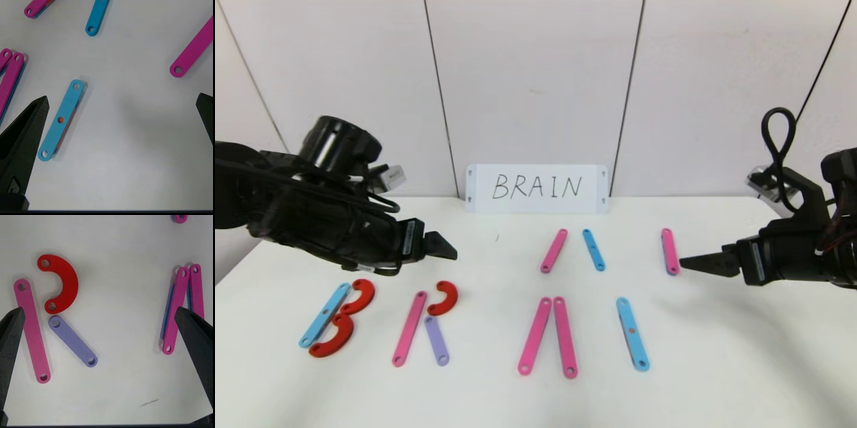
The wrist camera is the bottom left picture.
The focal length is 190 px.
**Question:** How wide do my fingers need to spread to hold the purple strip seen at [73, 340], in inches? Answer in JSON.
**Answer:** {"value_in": 0.7}

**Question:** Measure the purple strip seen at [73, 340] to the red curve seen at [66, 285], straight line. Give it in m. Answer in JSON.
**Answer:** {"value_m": 0.069}

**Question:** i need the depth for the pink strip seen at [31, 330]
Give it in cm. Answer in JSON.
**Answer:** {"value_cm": 22.8}

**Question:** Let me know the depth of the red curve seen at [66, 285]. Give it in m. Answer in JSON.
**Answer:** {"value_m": 0.231}

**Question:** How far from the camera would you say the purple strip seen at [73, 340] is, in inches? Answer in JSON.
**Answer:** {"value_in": 9.7}

